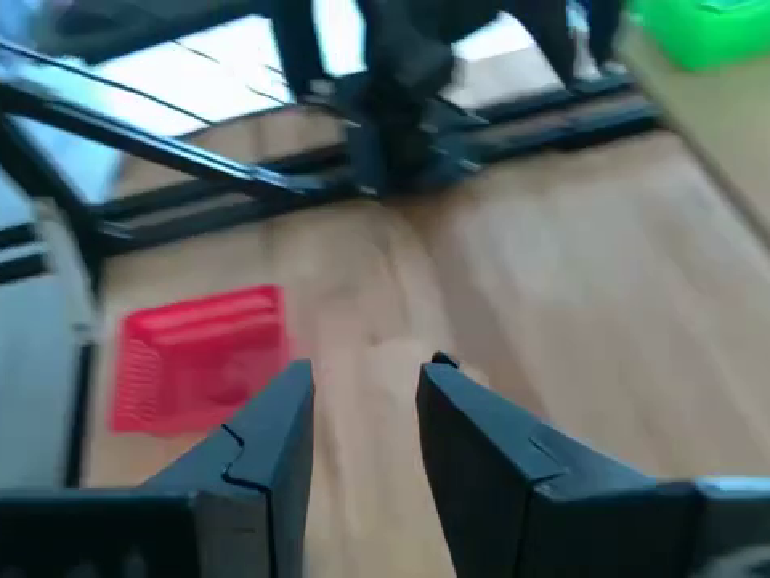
Were the photo reflected across its vertical midline, where would the green basket at [711, 32] end up, right or left?
(A) left (B) right
(A)
When the green basket at [711, 32] is dragged toward the photo's centre, which side of it trails, right or left?
(A) left (B) right
(B)
